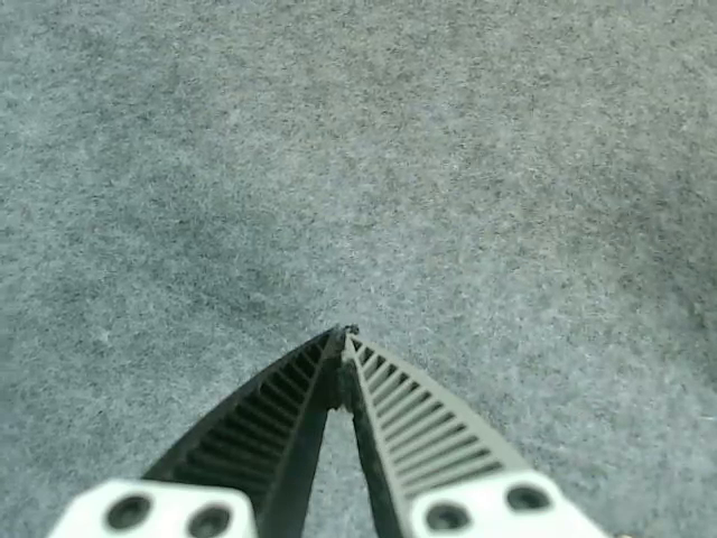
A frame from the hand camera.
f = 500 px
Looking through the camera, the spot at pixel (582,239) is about 22 cm away.
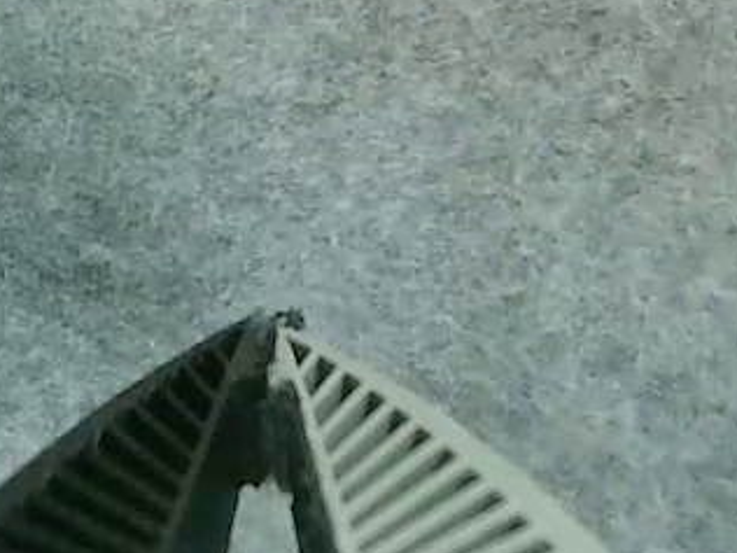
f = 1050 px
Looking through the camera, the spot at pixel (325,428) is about 11 cm away.
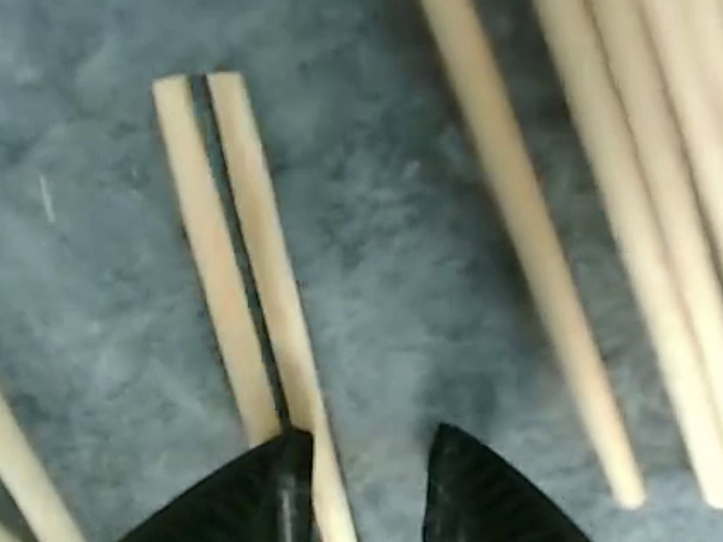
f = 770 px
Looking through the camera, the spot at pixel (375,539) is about 13 cm away.
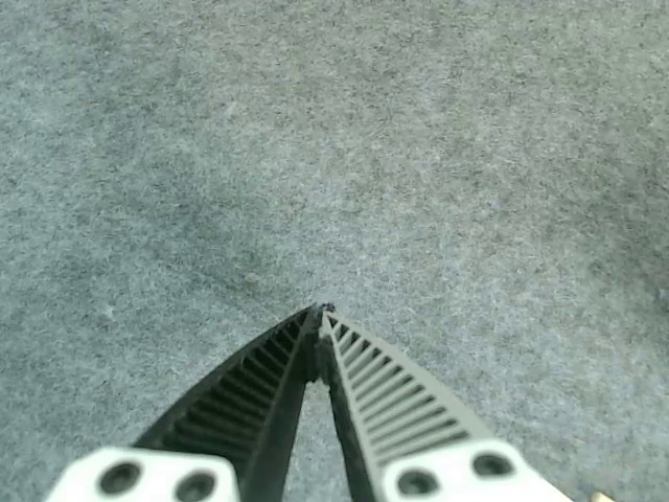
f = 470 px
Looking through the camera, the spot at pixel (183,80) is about 23 cm away.
